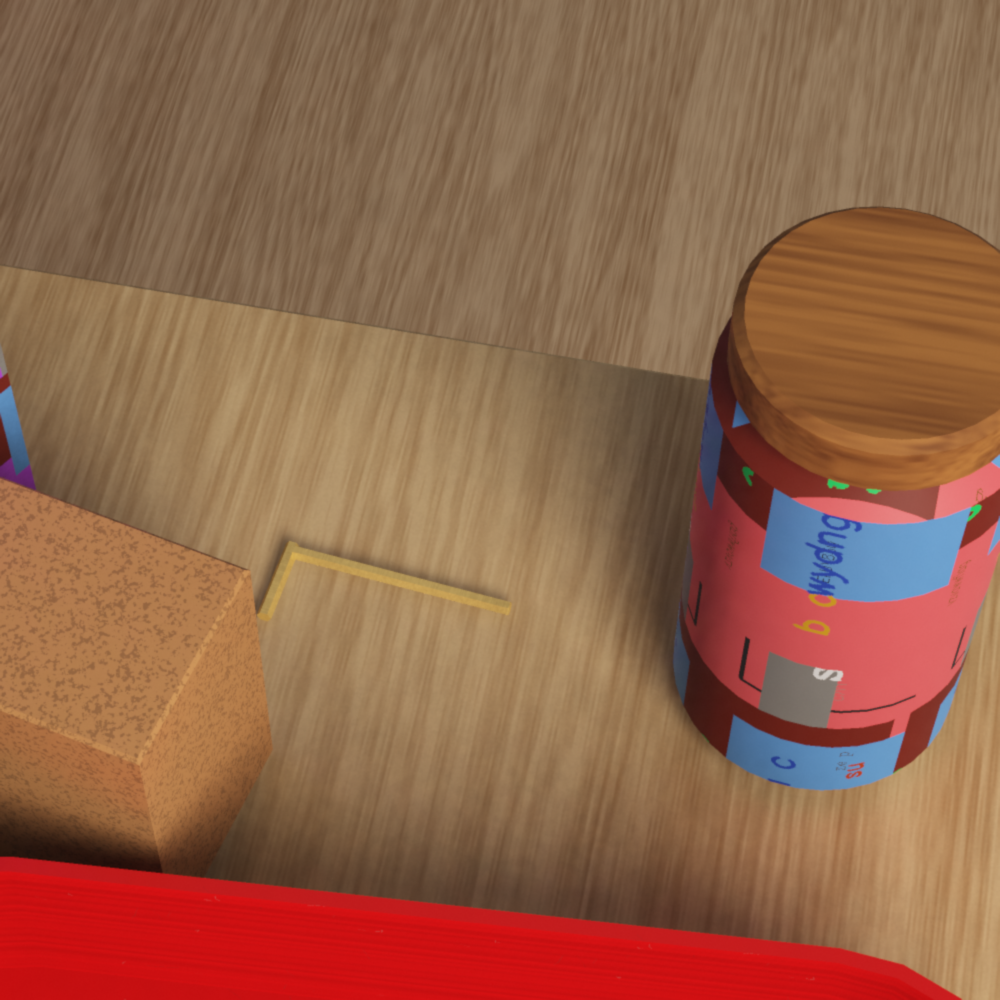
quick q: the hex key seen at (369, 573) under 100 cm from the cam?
Yes.
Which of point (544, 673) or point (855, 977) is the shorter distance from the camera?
point (855, 977)
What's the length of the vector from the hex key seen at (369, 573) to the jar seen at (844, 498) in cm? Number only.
15.1
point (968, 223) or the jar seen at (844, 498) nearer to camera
jar seen at (844, 498)
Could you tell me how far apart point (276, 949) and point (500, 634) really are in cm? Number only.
10.1
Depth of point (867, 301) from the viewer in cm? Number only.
46.8
